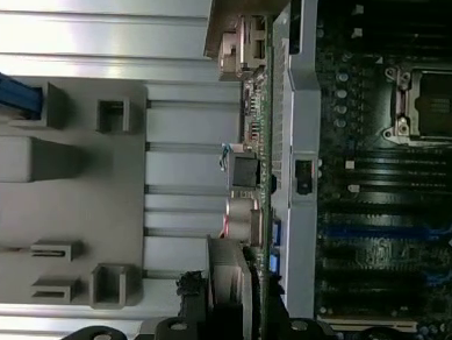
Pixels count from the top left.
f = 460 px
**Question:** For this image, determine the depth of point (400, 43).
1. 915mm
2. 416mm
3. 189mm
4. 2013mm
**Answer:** 2.

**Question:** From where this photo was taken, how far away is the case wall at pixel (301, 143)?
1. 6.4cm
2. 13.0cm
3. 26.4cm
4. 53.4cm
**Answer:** 3.

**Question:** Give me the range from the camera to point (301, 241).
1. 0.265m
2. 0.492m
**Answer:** 1.

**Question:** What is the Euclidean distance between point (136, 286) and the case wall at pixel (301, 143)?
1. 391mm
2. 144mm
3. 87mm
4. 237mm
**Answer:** 4.

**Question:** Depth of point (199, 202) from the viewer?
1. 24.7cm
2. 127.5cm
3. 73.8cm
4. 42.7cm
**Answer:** 4.

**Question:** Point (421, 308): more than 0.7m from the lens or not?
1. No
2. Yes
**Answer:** 1.

